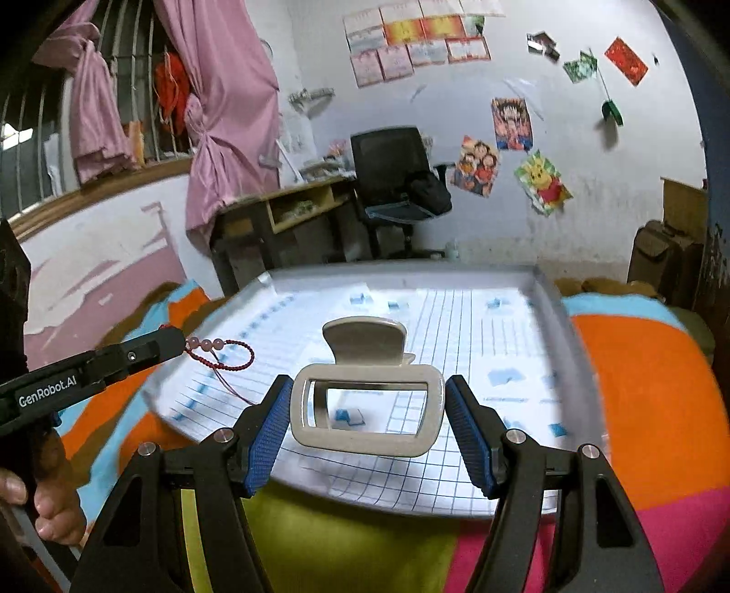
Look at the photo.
The distance from the paper-lined tray at (550, 292) to the spot at pixel (232, 89) is 1.56 m.
The distance from the spot at pixel (391, 291) to the spot at pixel (484, 220) is 1.71 m.
The distance from the spot at pixel (370, 257) to the spot at pixel (367, 156) is 0.80 m.
The distance from the spot at pixel (370, 330) to the spot at pixel (365, 253) is 2.10 m.
The distance between the lens and the paper-lined tray at (550, 292) is 0.22 m.
The distance between the lens and the spot at pixel (365, 253) is 2.16 m.
The range from the camera to the spot at pixel (370, 257) is 2.15 m.
